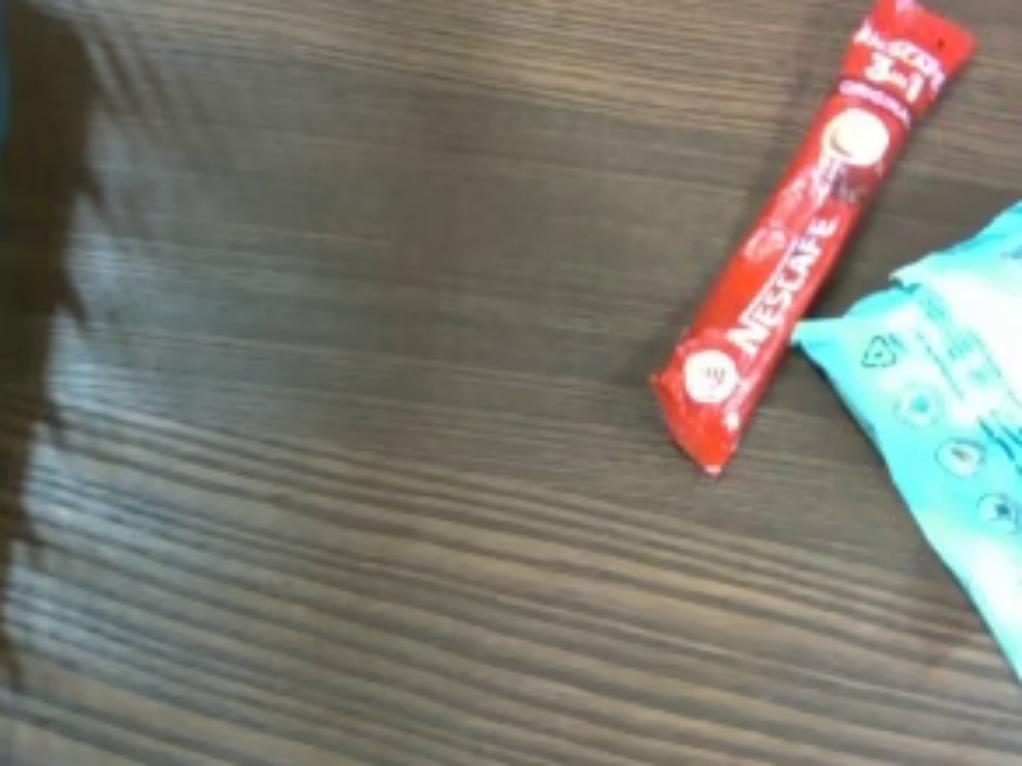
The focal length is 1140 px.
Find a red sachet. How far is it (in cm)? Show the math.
Position in the image: (911, 50)
Opposite edges: (675, 442), (930, 15)
Size in the image = √((930 − 675)² + (442 − 15)²) = 497 px
Actual size ≈ 15.0 cm
Depth = focal length × actual size / size in the image = 1140 × 15.0 / 497 = 34.4 cm
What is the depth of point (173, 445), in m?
0.342
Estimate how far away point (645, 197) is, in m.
0.345
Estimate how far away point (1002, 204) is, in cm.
33.9
